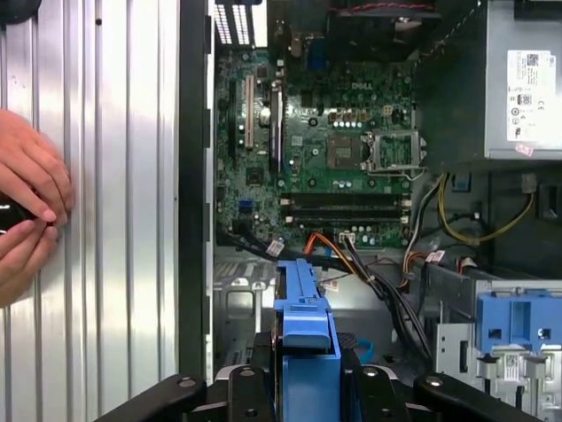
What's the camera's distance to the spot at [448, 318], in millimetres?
The depth is 343 millimetres.
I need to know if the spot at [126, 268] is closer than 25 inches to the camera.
Yes
